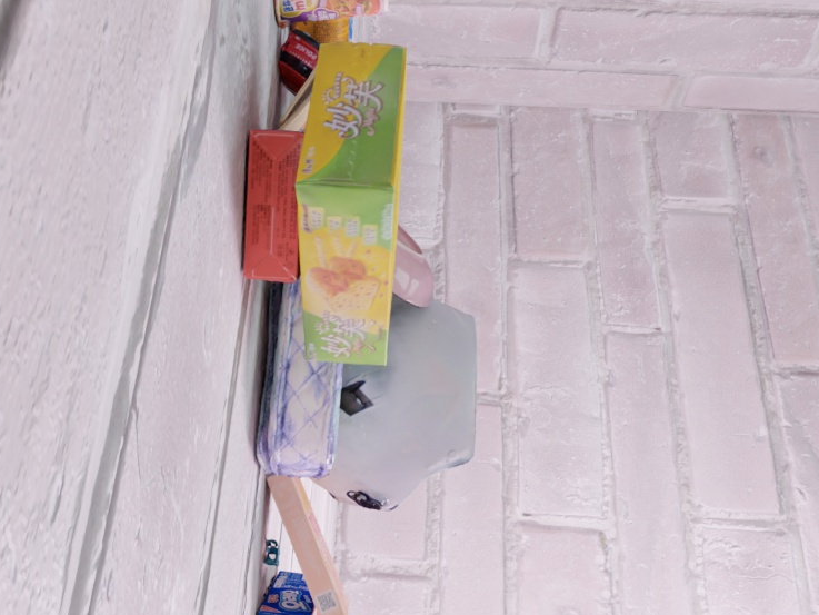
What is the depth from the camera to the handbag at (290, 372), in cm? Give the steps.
Edge pixels: (297, 279), (280, 476)
Real size across the line of sight ≈ 18.3 cm
Size in the image = sqrt((297 - 280)^2 + (476 - 279)^2) = 198 px
Focal length ≈ 1020 px
Depth = focal length * real size / size in the image = 1020 * 18.3 / 198 = 94.3 cm
